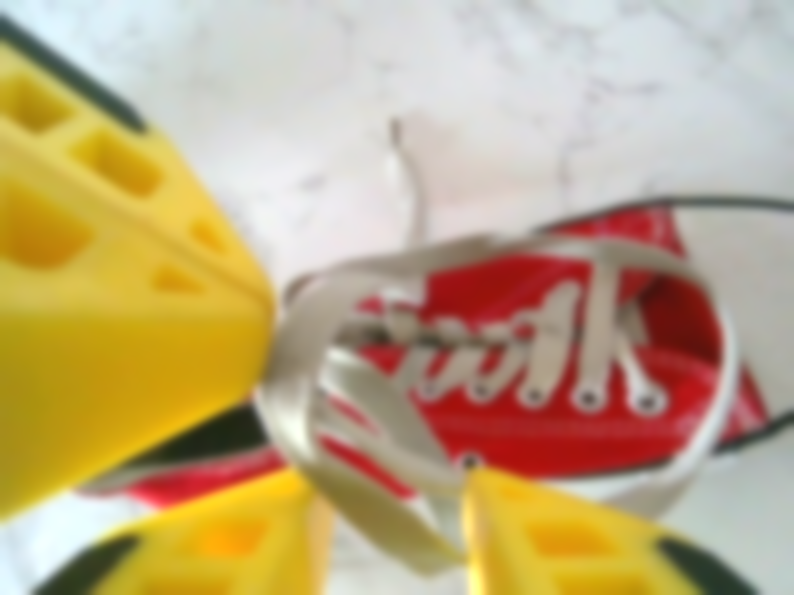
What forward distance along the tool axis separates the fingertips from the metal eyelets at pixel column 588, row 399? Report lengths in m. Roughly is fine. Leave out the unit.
0.05
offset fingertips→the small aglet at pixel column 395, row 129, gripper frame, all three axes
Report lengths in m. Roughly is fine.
0.00 left, then 0.05 up, then 0.18 forward
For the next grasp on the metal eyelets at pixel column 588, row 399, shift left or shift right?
right
